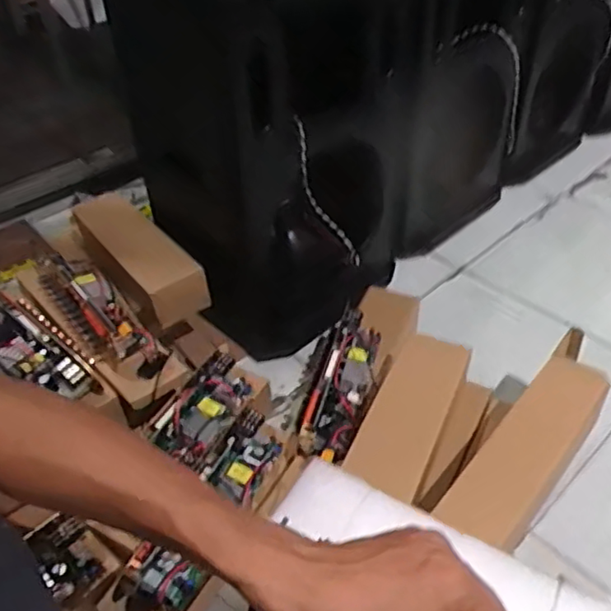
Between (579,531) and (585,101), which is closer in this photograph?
(579,531)

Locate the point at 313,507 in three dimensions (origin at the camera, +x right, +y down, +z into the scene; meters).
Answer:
(0.006, 0.162, 0.494)

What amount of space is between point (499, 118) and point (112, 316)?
2.657ft

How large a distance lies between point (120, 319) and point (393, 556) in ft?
2.042

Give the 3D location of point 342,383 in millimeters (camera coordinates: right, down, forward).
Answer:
(53, 110, 867)

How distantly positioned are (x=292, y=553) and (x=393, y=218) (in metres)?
0.914

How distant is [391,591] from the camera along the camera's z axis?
300 millimetres

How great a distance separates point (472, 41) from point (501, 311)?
488 mm

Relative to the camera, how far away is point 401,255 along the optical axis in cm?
121.1

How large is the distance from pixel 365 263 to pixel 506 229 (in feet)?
1.254

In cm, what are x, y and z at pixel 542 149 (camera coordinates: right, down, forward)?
(55.7, -36.7, 144.9)

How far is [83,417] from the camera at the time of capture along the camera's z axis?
36.6 centimetres

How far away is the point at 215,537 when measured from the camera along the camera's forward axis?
0.326 meters

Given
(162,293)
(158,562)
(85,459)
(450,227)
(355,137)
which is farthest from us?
(450,227)

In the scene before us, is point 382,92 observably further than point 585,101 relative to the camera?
No

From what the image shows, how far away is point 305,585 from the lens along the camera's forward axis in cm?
30.4

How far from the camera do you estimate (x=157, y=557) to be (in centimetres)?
68.4

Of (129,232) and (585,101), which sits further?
(585,101)

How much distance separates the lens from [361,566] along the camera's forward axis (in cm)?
31.2

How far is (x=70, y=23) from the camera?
2030 mm

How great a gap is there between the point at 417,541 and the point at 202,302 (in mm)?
673

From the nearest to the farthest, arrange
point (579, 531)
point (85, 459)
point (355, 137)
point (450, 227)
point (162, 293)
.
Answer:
point (85, 459) → point (579, 531) → point (162, 293) → point (355, 137) → point (450, 227)

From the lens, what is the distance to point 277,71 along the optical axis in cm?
112.3
